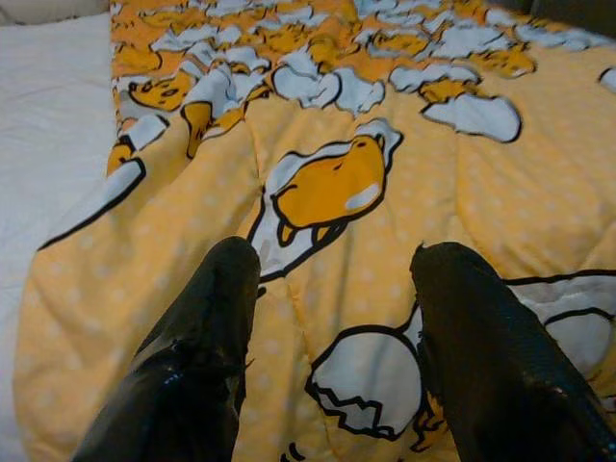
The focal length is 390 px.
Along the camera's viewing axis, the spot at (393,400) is 12.0 inches out.
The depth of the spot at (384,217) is 13.7 inches.
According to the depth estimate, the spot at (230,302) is 2.9 inches from the camera.
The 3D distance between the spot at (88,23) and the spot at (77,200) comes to 32.0 inches.
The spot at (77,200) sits 16.5 inches from the camera.
